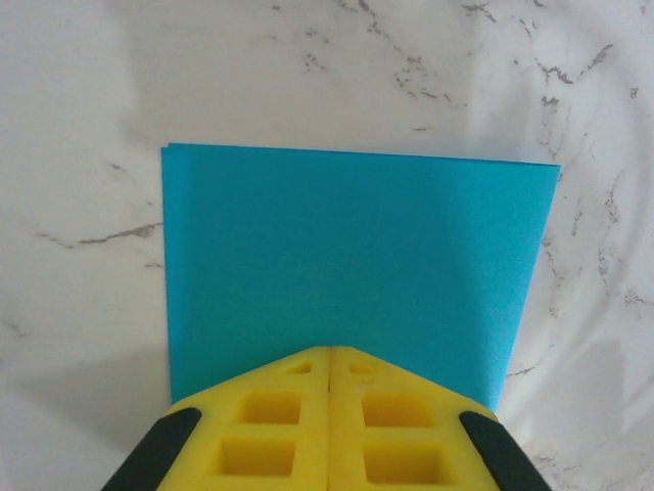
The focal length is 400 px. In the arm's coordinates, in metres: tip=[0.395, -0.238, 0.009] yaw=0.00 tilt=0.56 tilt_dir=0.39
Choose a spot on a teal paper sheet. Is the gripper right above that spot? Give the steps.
Teal paper sheet: at (399, 258)
Going straight down, the gripper lands at: (329, 368)
Error right in the picture ≈ 0.016 m
Error up in the picture ≈ 0.027 m
Picture right, in the arm's axes = (cos(yaw), sin(yaw)) = (cos(0.00), sin(0.00)) = (1.000, 0.000)
Picture up, in the arm's axes = (-sin(yaw), cos(yaw)) = (0.000, 1.000)
Move = error right × picture right + error up × picture up = 0.016 × (1.000, 0.000) + 0.027 × (0.000, 1.000) = (0.016, 0.027) m
Goal = tip + move = (0.395, -0.238) + (0.016, 0.027) = (0.411, -0.211) m
Length of the move = √(0.016² + 0.027²) = 0.031 m
Lined up (within 0.02 m)? 0.031 ≥ 0.02, so no
